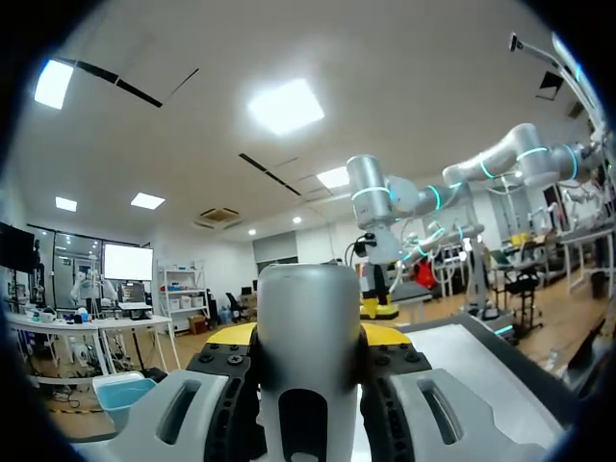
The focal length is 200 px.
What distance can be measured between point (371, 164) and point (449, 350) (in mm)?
531

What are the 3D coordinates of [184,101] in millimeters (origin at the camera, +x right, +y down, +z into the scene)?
(-1200, -1279, 1293)

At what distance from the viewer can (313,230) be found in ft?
18.815

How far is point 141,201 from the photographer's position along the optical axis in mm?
2676

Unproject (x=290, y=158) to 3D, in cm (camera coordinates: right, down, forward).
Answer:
(-31.6, -111.2, 267.0)

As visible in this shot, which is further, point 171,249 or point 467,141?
point 171,249

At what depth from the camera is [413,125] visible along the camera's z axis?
6.946ft

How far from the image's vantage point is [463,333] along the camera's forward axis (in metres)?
0.441

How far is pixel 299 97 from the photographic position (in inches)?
62.16

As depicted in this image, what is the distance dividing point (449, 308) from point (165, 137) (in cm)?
483.1

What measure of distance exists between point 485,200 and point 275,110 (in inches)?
224.45

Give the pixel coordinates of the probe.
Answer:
(308, 328)

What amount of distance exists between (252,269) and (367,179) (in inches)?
246.47

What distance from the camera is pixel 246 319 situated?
514.4 centimetres

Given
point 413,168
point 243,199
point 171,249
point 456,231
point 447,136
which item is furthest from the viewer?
point 171,249

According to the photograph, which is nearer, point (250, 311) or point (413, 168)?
point (413, 168)

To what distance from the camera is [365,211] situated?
46.1 centimetres

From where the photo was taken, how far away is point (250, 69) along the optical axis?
3.965 ft
